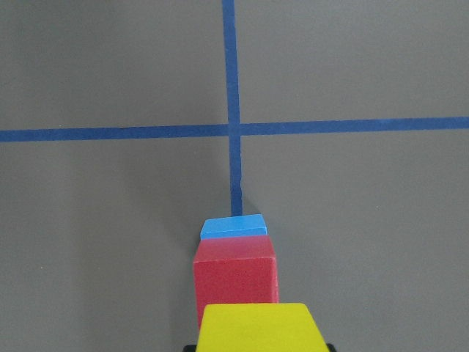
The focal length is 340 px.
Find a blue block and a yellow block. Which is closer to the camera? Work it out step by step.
Blue block: at (232, 226), depth ~ 25.6 cm
Yellow block: at (262, 328), depth ~ 13.8 cm
Compare the depths: 13.8 < 25.6
Closer: yellow block
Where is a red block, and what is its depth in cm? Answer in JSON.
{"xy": [236, 281], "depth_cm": 20.9}
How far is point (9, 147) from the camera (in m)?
0.288
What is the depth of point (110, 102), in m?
0.283
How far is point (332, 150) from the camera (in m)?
0.284
